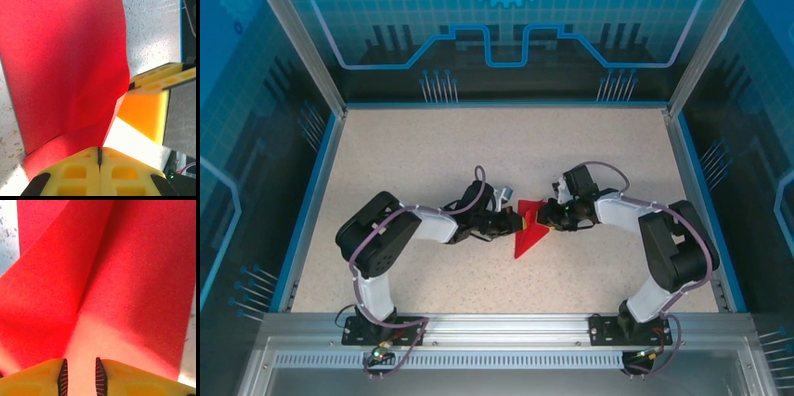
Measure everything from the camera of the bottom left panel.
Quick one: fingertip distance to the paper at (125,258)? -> approx 4.8 centimeters
